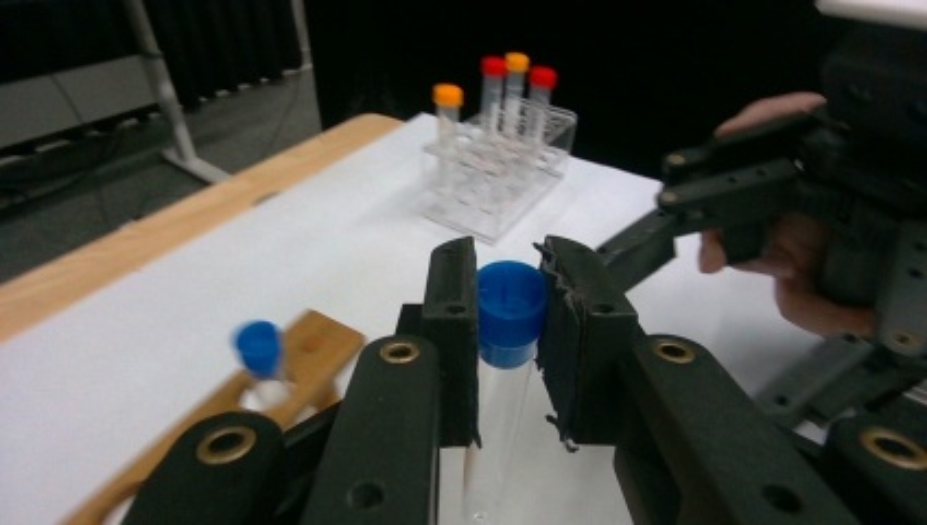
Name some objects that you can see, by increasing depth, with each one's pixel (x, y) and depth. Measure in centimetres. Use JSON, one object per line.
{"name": "wooden test tube holder", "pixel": [318, 346], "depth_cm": 21.8}
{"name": "clear test tube rack", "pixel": [479, 182], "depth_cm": 46.0}

